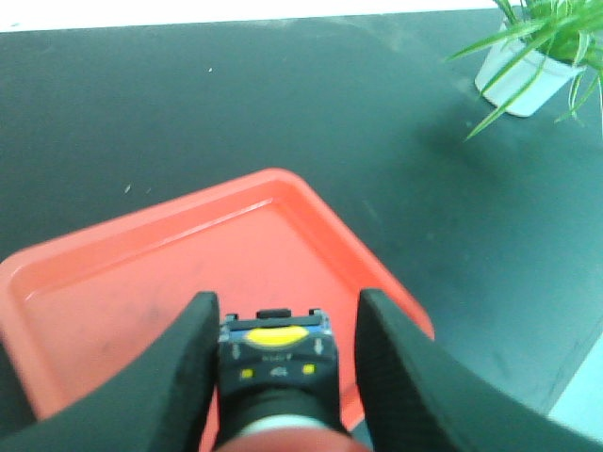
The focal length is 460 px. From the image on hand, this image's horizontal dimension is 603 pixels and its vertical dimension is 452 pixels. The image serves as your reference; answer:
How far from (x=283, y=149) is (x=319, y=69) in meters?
0.24

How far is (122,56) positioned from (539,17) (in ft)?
2.12

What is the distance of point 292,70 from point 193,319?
28.04 inches

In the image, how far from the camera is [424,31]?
1.06 meters

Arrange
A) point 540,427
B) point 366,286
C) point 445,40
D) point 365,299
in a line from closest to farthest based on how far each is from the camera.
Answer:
1. point 540,427
2. point 365,299
3. point 366,286
4. point 445,40

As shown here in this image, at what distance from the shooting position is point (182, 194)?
1.666ft

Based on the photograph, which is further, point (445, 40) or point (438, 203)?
point (445, 40)

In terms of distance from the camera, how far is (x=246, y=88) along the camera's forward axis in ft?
2.26

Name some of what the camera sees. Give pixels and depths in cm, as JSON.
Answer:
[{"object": "red-capped switch", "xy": [278, 362], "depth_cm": 10.6}]

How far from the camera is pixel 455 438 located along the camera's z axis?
61 millimetres

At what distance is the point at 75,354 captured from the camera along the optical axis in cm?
36.3

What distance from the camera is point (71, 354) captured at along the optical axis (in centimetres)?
36.2

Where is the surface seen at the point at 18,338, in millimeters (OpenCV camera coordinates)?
(-197, 95, 335)

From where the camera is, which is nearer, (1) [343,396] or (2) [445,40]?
(1) [343,396]

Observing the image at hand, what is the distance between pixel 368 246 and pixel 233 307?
0.19m

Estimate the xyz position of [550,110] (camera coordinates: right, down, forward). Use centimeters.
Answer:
(54.0, -20.2, 98.4)

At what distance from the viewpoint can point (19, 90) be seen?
0.54 m

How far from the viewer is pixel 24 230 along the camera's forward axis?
419 mm
